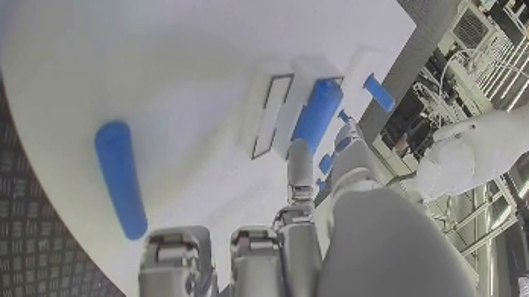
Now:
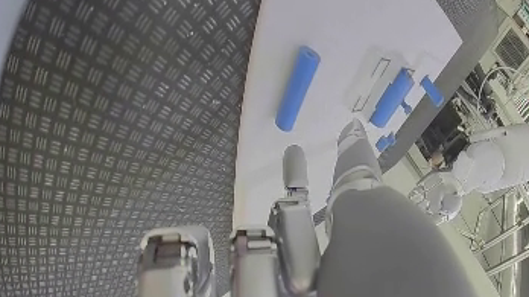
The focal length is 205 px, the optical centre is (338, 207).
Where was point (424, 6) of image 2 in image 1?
out of view
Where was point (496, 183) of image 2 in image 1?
[468, 183]
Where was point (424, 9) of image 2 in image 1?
out of view
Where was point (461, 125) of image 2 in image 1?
[423, 111]
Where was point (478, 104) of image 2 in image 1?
[440, 90]
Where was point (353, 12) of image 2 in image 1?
[187, 29]
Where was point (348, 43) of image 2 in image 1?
[202, 77]
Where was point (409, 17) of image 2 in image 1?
[319, 1]
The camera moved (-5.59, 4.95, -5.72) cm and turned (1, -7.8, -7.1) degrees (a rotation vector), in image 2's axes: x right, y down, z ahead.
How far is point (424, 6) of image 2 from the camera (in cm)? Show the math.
Same point in image 1: out of view, so can't triangulate
Depth by eye ~ 16.3 cm
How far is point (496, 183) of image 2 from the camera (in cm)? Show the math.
Same point in image 1: (468, 183)
Lens distortion: too large to triangulate
Depth by eye ~ 37.2 cm
